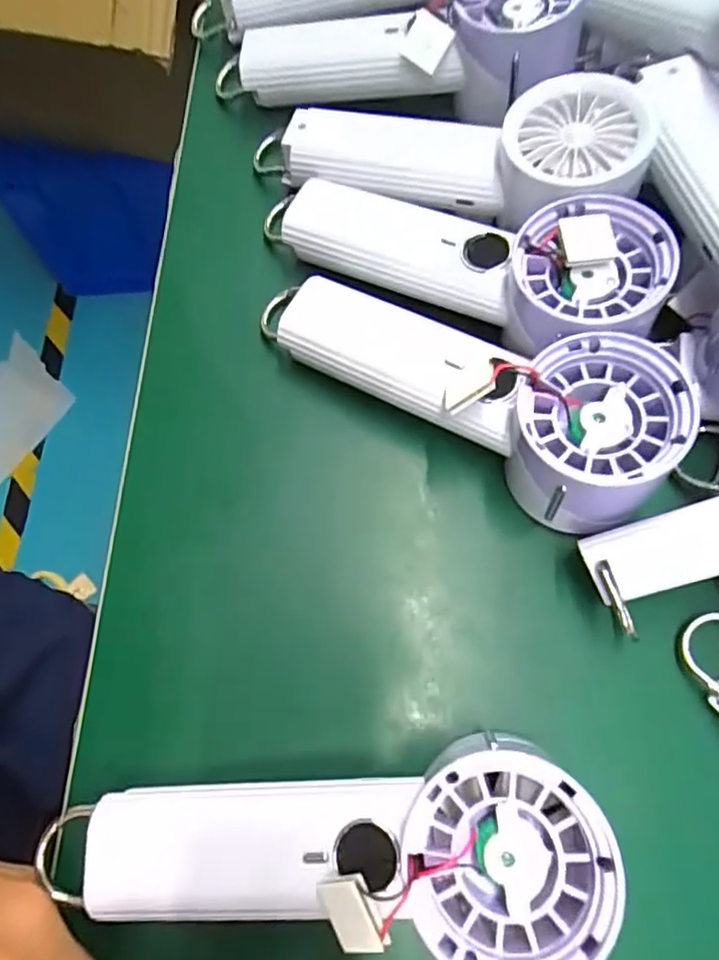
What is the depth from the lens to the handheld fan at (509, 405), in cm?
26.1
